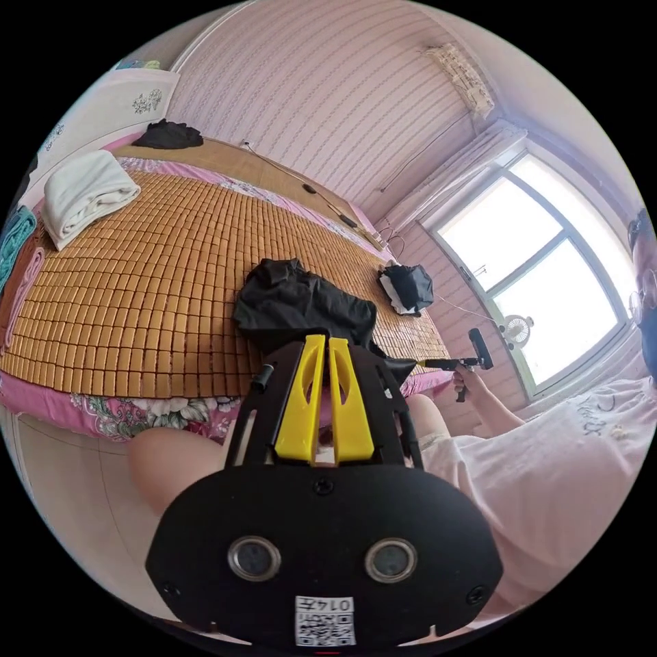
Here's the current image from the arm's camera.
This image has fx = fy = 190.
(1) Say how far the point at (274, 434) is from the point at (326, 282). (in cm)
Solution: 59.8 cm
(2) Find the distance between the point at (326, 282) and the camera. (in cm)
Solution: 62.4 cm
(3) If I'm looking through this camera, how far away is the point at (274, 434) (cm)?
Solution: 6.5 cm
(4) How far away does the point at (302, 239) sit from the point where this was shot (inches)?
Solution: 29.0 in
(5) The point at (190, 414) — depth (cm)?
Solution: 25.0 cm
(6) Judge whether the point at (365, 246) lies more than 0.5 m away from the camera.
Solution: yep
